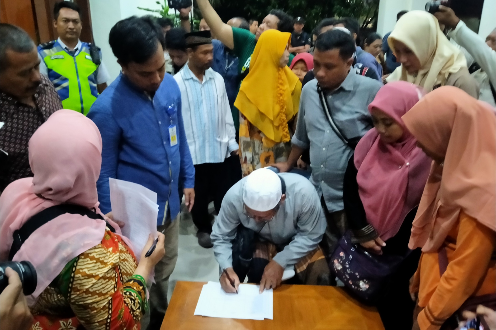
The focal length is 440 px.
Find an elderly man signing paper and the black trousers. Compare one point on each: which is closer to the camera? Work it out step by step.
Elderly man signing paper: pixel (270, 231), depth ≈ 223.7 cm
Black trousers: pixel (210, 190), depth ≈ 340.8 cm
Depths: 223.7 < 340.8
Closer to the camera: elderly man signing paper
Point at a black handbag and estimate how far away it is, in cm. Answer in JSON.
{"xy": [364, 267], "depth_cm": 191.6}
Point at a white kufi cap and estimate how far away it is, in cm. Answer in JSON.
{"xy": [262, 190], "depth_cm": 197.8}
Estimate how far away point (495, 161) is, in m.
1.444
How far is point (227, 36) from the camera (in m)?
2.994
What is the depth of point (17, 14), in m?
3.516
